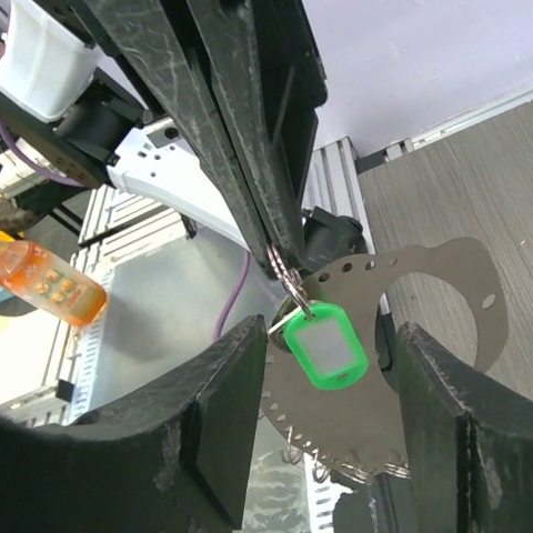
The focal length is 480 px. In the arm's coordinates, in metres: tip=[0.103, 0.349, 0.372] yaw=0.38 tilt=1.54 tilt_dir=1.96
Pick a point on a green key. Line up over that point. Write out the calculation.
Green key: at (322, 341)
Going straight down, the gripper lands at: (347, 352)
Error right in the picture ≈ -0.007 m
Error up in the picture ≈ 0.003 m
Picture right, in the arm's axes = (cos(yaw), sin(yaw)) = (cos(0.38), sin(0.38)) = (0.929, 0.371)
Picture up, in the arm's axes = (-sin(yaw), cos(yaw)) = (-0.371, 0.929)
Move = error right × picture right + error up × picture up = -0.007 × (0.929, 0.371) + 0.003 × (-0.371, 0.929) = (-0.008, 0.000) m
Goal = tip + move = (0.103, 0.349) + (-0.008, 0.000) = (0.095, 0.349) m
Distance to move = √((-0.008)² + 0.000²) = 0.008 m
Lined up to begin with (within 0.02 m)? 0.008 < 0.02, so yes
